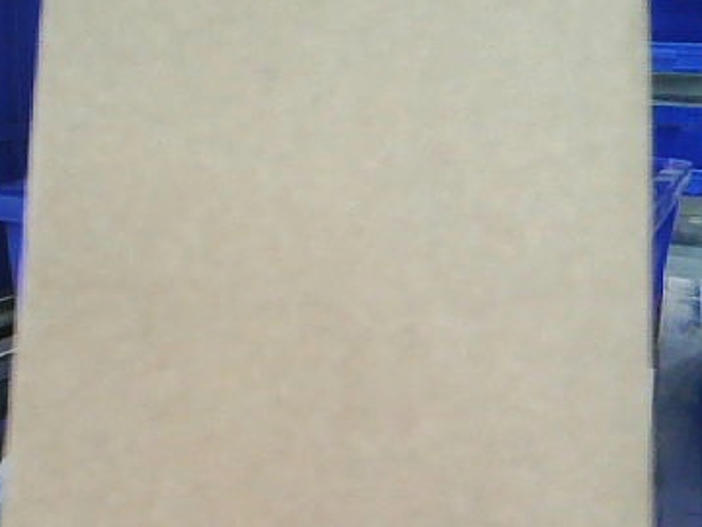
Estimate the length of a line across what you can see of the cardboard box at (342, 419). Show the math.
Real size ≈ 5.4 cm
Edge pixels: (10, 419), (650, 419)
Apparent size = 650 − 10 = 640 px
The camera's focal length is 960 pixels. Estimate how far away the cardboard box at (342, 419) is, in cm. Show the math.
Distance from the camera = focal length × real size ÷ apparent size = 960 × 5.4 ÷ 640 = 8.1 cm
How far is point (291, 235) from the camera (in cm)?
8.2
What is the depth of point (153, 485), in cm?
8.2
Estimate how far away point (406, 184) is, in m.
0.082
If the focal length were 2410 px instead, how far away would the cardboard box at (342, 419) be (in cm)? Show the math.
Distance from the camera = focal length × real size ÷ apparent size = 2410 × 5.4 ÷ 640 = 20.3 cm
